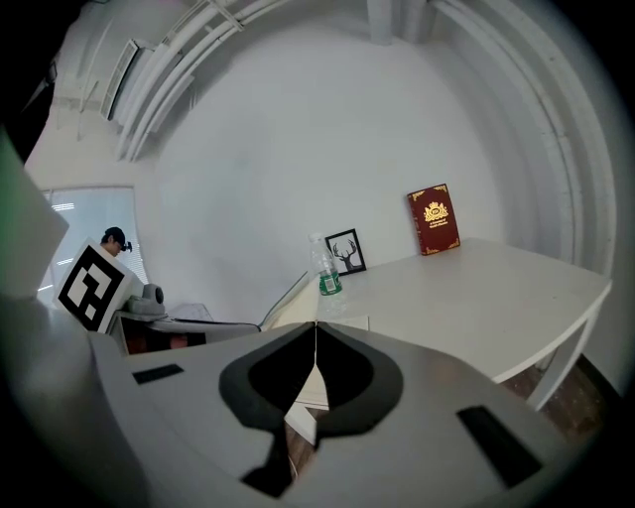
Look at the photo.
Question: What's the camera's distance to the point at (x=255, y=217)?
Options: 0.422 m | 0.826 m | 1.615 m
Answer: 0.826 m

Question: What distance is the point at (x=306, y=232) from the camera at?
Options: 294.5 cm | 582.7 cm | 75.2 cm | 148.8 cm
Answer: 75.2 cm

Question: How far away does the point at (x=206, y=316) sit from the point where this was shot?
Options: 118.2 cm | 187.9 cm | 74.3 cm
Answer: 118.2 cm

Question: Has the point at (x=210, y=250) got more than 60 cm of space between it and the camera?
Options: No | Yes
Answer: Yes

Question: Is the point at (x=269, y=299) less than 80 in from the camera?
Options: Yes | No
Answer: Yes

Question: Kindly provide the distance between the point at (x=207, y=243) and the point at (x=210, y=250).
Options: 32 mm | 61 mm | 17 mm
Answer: 61 mm

